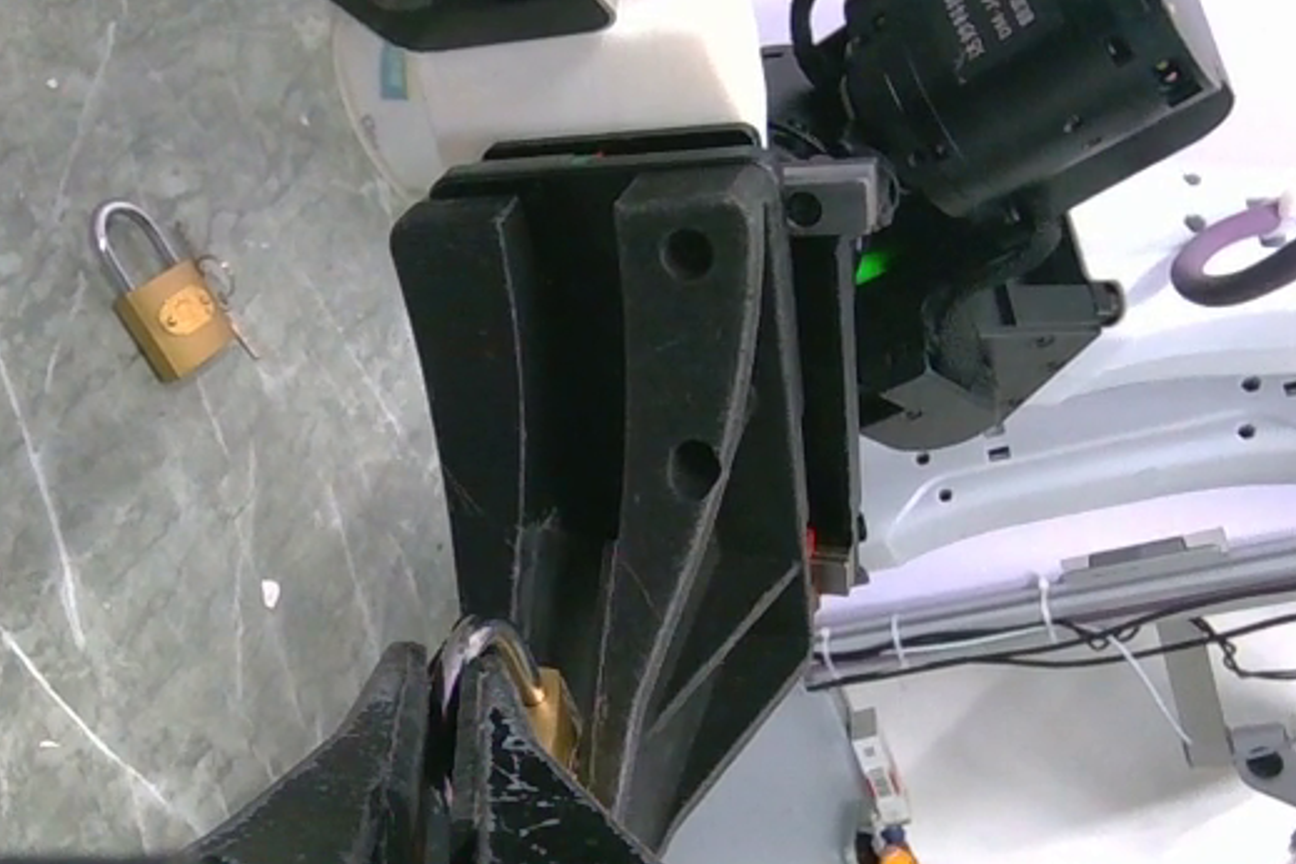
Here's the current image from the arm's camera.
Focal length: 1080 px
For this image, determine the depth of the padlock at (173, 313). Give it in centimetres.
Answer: 35
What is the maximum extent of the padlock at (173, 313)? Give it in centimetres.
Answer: 6
